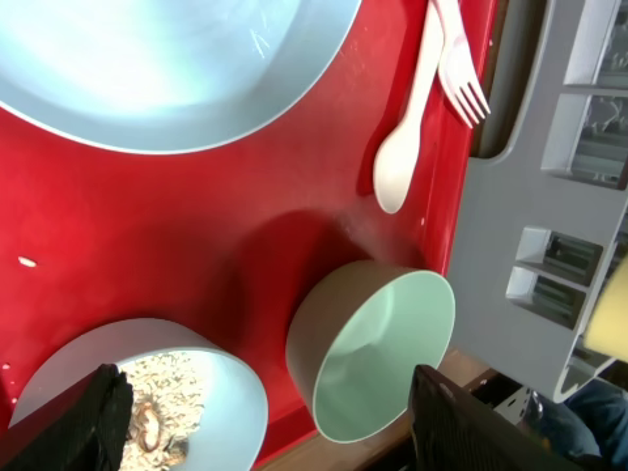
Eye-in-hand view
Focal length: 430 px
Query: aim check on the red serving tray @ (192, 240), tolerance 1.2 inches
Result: No
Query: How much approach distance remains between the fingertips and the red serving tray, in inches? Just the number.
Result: 4.5
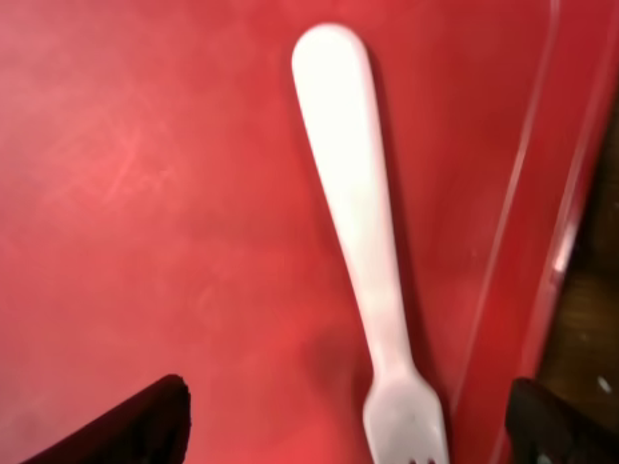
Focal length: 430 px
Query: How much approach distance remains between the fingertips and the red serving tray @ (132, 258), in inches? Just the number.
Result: 1.9
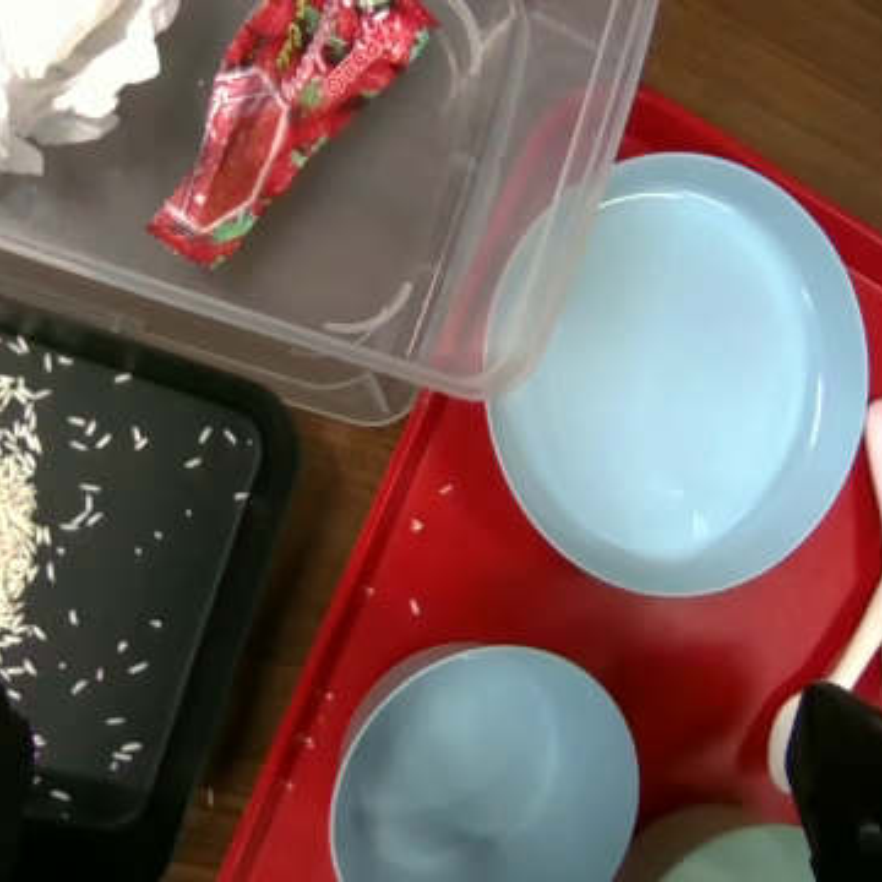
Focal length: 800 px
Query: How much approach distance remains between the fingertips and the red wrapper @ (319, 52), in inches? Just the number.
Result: 10.0
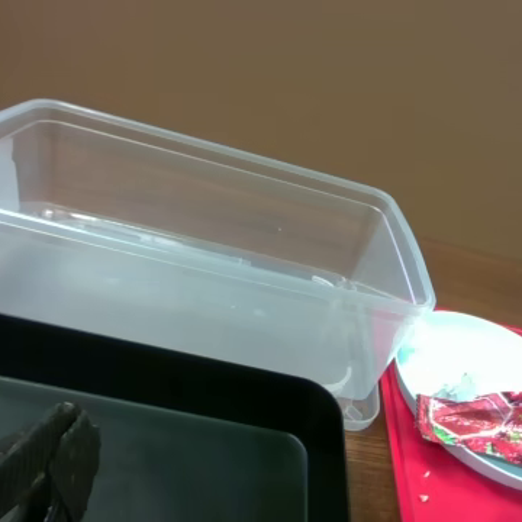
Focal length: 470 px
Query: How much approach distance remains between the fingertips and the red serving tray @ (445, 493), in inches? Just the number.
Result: 5.2
